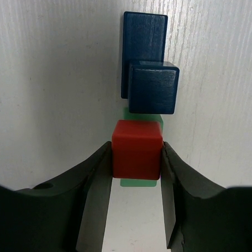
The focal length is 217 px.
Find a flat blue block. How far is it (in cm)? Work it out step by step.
Pixel: (144, 34)
Opposite edges: (123, 54), (163, 57)
Apparent size = sqrt((163 - 123)^2 + (57 - 54)^2) = 40 px
Actual size: about 2.9 cm
Depth = focal length * actual size / apparent size = 217 * 2.9 / 40 = 15.7 cm
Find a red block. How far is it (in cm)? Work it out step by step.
Pixel: (137, 150)
Opposite edges: (135, 178), (138, 120)
Apparent size = sqrt((138 - 135)^2 + (178 - 120)^2) = 58 px
Actual size: about 3.9 cm
Depth = focal length * actual size / apparent size = 217 * 3.9 / 58 = 14.6 cm
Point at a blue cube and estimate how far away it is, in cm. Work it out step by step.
Pixel: (153, 88)
Opposite edges: (127, 88), (177, 90)
Apparent size = sqrt((177 - 127)^2 + (90 - 88)^2) = 50 px
Actual size: about 3.0 cm
Depth = focal length * actual size / apparent size = 217 * 3.0 / 50 = 13.0 cm
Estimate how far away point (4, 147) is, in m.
0.184
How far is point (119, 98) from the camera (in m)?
0.177
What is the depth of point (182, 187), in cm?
7.3
